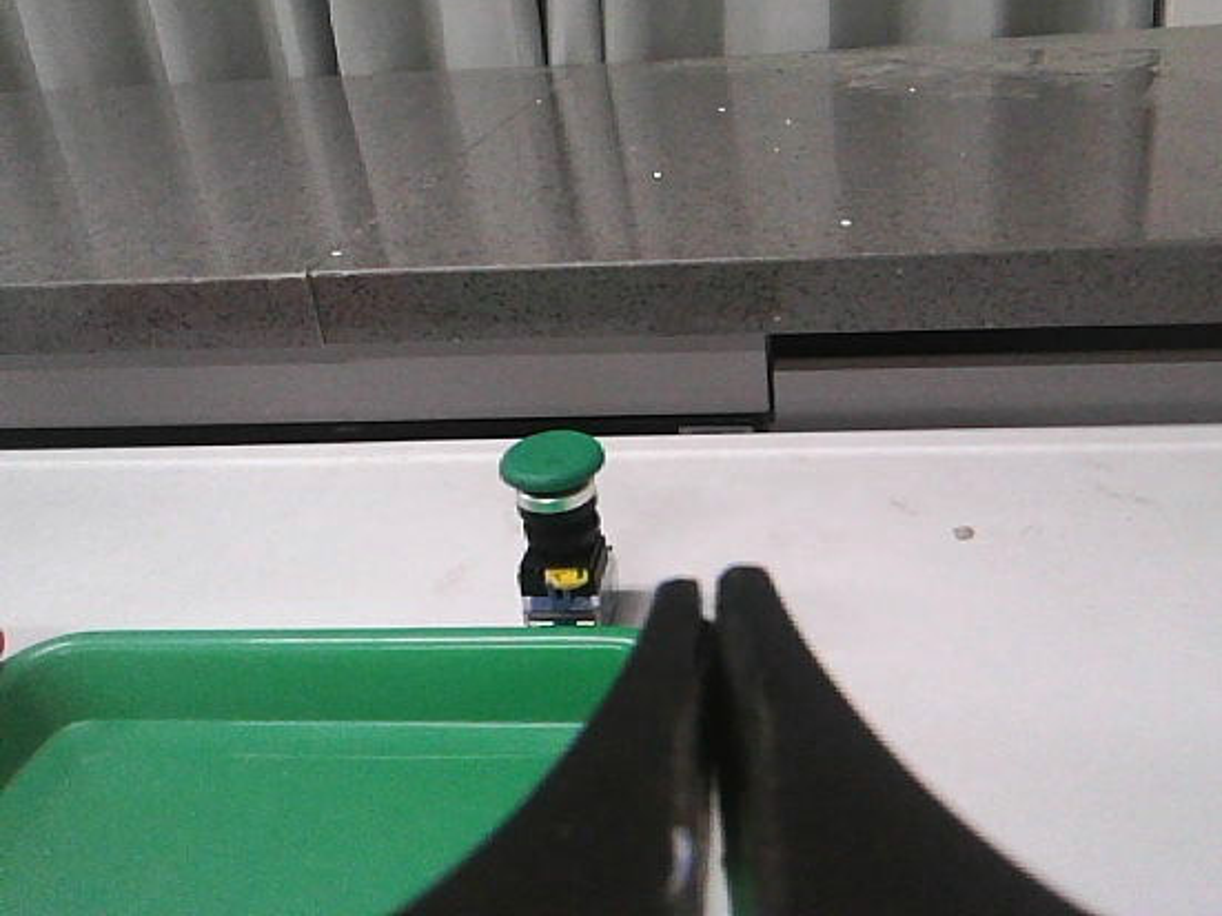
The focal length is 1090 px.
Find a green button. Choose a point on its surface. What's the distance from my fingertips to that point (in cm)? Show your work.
Where the fingertips would meet: at (730, 657), depth ≈ 11.7 cm
Green button: at (548, 462), depth ≈ 39.6 cm
Ahead = object depth - fingertip depth = 39.6 - 11.7 = 27.9 cm
Right of the fingertips ≈ -5.9 cm
Down from the fingertips ≈ 0.6 cm
Total distance = sqrt(ahead^2 + right^2 + down^2) = sqrt(27.9^2 + (-5.9)^2 + 0.6^2) = 28.5 cm
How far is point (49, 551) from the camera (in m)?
0.513
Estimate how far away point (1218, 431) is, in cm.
53.4
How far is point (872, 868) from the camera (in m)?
0.064
